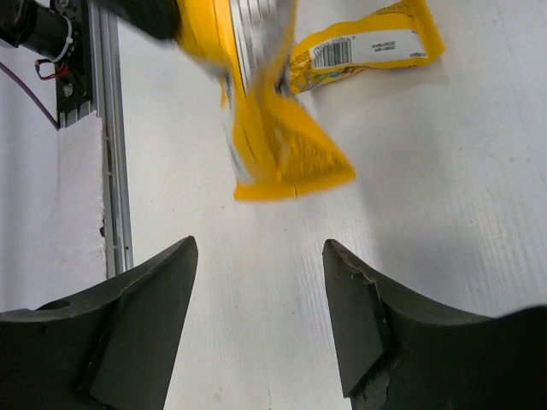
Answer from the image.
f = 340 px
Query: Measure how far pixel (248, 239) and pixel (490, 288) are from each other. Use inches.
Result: about 7.6 in
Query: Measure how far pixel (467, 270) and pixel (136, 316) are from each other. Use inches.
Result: about 8.6 in
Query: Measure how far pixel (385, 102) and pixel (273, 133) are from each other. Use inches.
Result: about 6.9 in
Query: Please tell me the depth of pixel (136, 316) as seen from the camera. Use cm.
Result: about 8.5 cm
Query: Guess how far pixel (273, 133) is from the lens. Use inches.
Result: about 4.9 in
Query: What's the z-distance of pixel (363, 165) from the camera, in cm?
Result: about 26.8 cm
